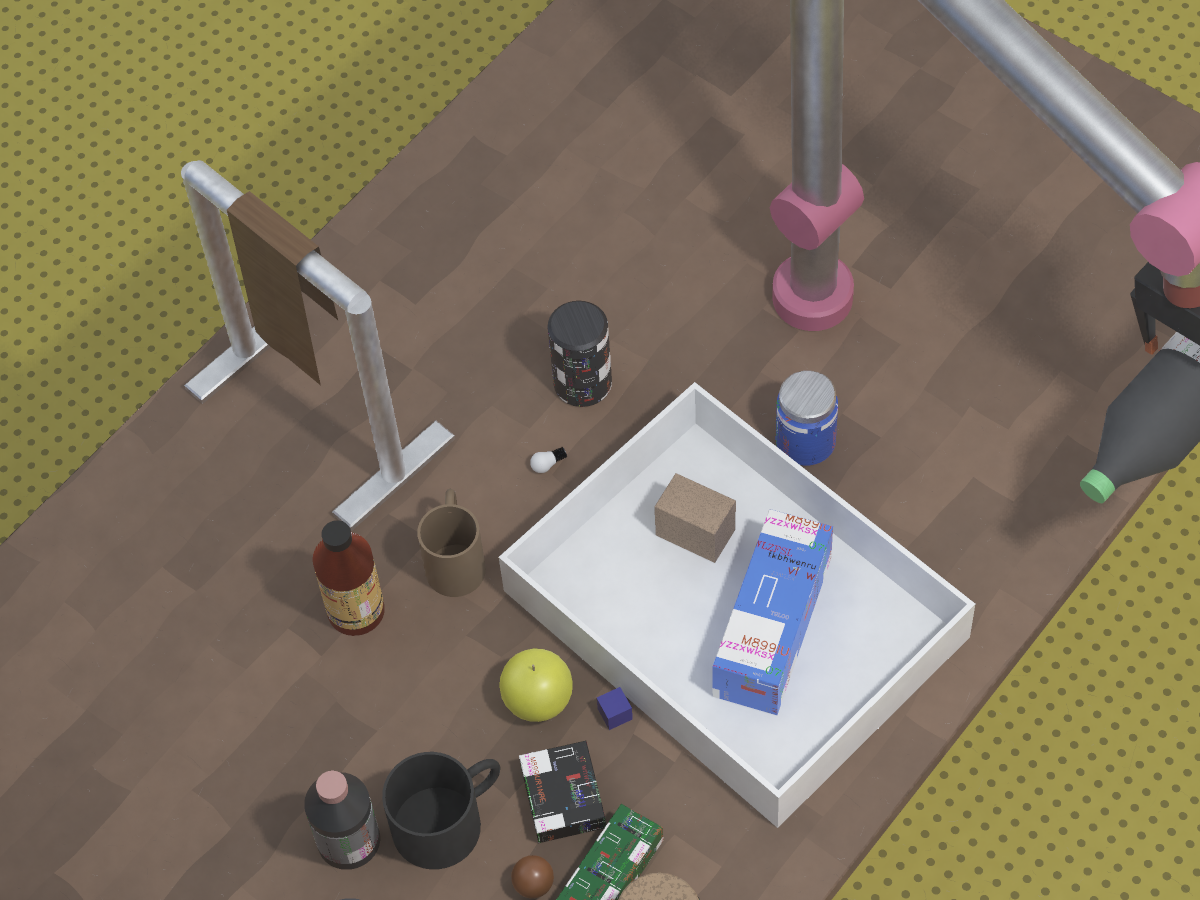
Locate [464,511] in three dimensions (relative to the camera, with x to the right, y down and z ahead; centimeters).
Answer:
(-14.4, 6.5, 280.9)

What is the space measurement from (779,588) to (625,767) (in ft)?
0.80

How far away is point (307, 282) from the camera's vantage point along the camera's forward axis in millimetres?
2769

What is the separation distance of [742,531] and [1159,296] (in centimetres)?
59.7

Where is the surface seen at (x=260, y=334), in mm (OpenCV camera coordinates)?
(-368, -125, 2865)

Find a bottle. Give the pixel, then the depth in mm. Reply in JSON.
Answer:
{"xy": [348, 580], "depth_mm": 2732}

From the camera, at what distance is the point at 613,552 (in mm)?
2868

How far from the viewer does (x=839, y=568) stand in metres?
2.85

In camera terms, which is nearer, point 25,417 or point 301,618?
point 301,618

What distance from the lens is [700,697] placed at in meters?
2.77

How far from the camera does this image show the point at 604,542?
2.88 m

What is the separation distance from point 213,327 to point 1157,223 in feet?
5.94

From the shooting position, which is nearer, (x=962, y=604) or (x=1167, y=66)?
(x=962, y=604)

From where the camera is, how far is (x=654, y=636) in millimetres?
2813

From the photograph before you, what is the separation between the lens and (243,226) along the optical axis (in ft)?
8.82

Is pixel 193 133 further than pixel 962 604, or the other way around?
pixel 193 133

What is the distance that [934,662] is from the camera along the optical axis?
275.6cm

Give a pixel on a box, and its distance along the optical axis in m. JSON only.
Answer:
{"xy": [695, 517], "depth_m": 2.813}

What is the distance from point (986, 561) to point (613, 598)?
0.40 metres
